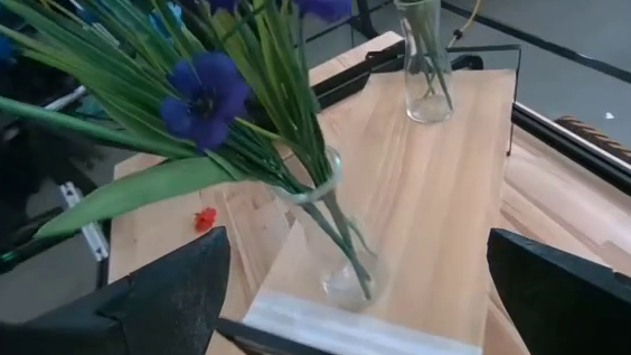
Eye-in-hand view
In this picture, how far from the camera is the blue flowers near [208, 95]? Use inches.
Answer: Its depth is about 5.3 inches.
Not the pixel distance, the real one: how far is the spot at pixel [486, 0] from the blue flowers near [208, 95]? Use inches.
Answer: roughly 123.0 inches
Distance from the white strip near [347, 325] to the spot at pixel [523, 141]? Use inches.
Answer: They're about 17.2 inches apart.
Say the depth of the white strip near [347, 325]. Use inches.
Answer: The depth is 11.5 inches.
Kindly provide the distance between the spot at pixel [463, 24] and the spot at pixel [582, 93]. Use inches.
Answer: Close to 41.1 inches.
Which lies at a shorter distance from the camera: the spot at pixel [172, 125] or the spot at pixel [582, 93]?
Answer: Pretty sure it's the spot at pixel [172, 125].
